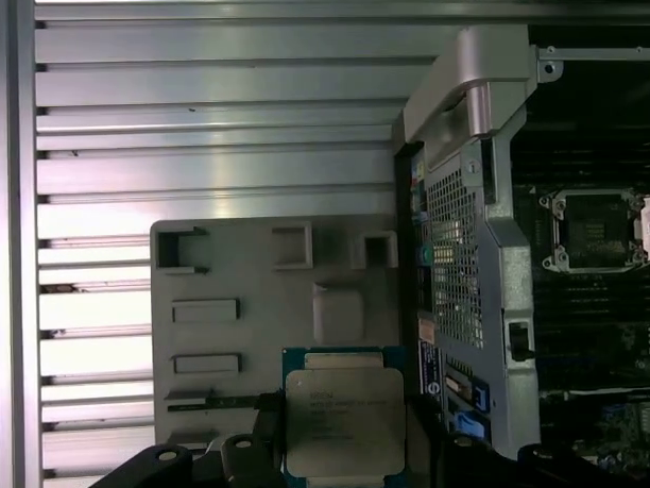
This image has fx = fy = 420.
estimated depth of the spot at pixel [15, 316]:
0.358 m
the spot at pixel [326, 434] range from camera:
0.143 m
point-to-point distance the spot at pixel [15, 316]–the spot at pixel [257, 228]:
0.224 m
